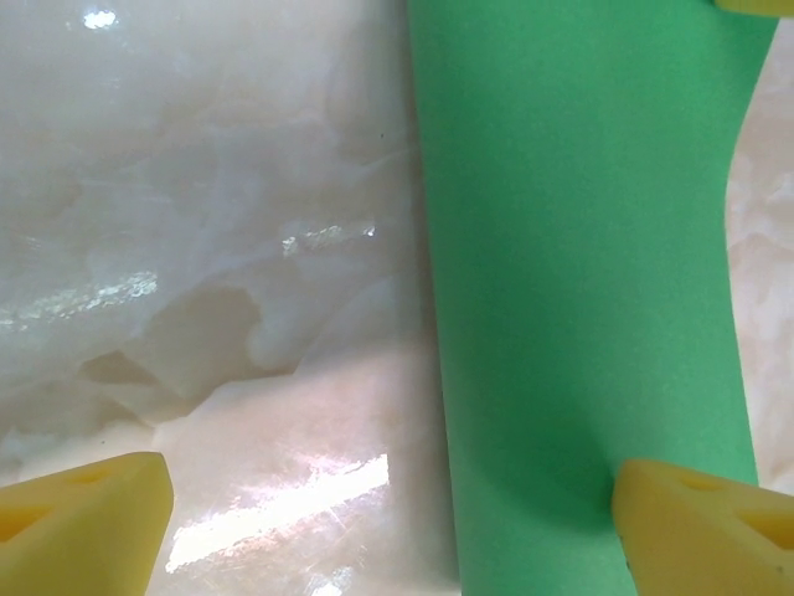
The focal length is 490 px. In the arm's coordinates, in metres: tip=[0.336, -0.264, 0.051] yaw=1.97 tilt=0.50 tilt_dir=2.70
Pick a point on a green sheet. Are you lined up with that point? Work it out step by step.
Green sheet: at (579, 121)
Where the gripper would land: (341, 417)
Gap right in the image ≈ 0.044 m
Gap up in the image ≈ 0.071 m
Image right, in the arm's axes = (cos(yaw), sin(yaw)) = (cos(1.97), sin(1.97)) = (-0.389, 0.921)
Image up, in the arm's axes = (-sin(yaw), cos(yaw)) = (-0.921, -0.389)
Move = gap right × image right + gap up × image up = 0.044 × (-0.389, 0.921) + 0.071 × (-0.921, -0.389) = (-0.083, 0.013) m
Target = tip + move = (0.336, -0.264) + (-0.083, 0.013) = (0.253, -0.251) m
Length of the move = √((-0.083)² + 0.013²) = 0.084 m
Lined up (within 0.02 m)? 0.084 ≥ 0.02, so no
